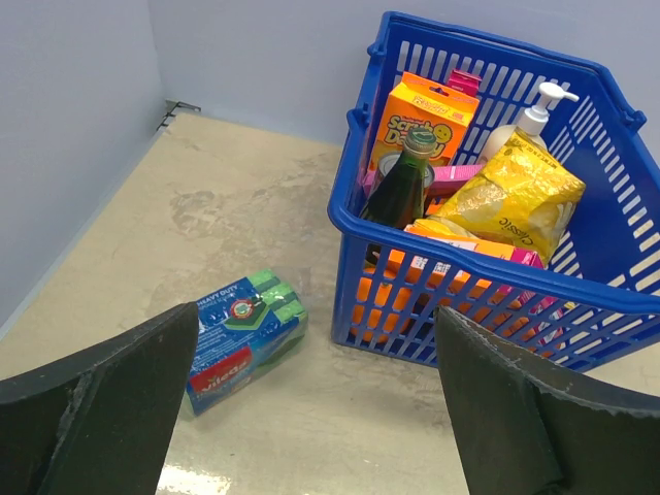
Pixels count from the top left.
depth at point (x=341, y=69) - 58.9 cm
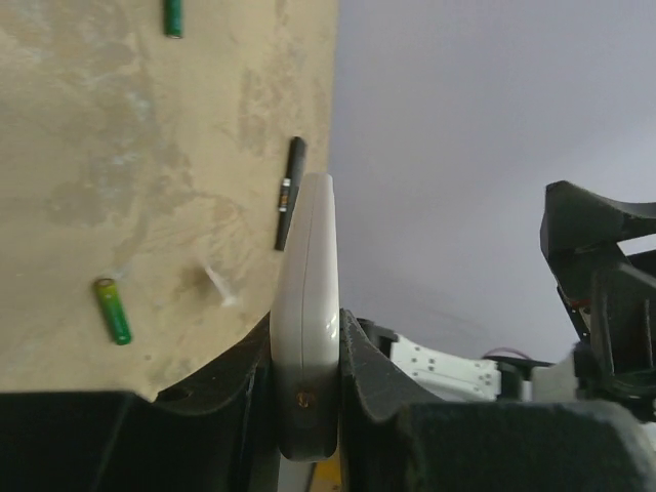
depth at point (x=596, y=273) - 21.5 cm
